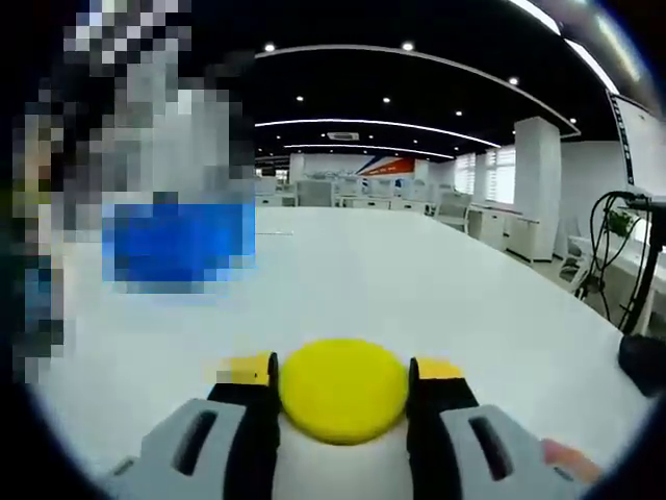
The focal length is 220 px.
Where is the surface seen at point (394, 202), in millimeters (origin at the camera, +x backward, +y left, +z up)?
(-2333, -548, 527)

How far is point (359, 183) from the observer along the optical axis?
2.29m

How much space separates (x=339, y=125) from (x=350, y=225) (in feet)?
17.68

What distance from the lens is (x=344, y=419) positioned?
64 millimetres

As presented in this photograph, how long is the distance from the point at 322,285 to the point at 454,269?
0.627 feet

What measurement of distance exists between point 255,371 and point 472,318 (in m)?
0.18

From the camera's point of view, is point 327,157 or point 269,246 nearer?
point 269,246

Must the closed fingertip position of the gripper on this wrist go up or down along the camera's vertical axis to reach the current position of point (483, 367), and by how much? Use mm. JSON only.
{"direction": "down", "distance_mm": 22}

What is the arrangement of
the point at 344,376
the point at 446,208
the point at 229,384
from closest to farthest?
the point at 229,384
the point at 344,376
the point at 446,208

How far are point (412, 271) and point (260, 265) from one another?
20.1 cm

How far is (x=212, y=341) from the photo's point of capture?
0.13m

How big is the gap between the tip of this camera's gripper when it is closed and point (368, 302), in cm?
7.3

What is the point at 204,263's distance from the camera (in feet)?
0.71

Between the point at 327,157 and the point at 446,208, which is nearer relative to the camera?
the point at 446,208

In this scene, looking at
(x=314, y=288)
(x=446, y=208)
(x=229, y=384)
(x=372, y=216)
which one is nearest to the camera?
(x=229, y=384)

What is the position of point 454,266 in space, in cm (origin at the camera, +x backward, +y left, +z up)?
(-29.9, -16.3, -2.3)

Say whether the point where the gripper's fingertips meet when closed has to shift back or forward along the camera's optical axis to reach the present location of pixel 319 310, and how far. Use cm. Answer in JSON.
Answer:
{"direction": "forward", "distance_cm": 5.4}

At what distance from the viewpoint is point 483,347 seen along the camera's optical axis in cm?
12.9

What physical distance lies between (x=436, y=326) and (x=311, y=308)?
10.6cm

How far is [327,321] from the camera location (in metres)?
0.17

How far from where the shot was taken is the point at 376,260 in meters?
0.31

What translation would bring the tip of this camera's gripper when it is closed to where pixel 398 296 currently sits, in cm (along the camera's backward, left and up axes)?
(-8.4, -4.2, 1.0)

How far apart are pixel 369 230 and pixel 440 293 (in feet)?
1.07

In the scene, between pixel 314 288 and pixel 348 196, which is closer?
pixel 314 288

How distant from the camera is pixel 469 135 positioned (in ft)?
14.04

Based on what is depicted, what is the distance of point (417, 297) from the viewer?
209 mm

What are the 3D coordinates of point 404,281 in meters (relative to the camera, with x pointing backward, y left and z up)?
(-0.245, -0.068, -0.036)
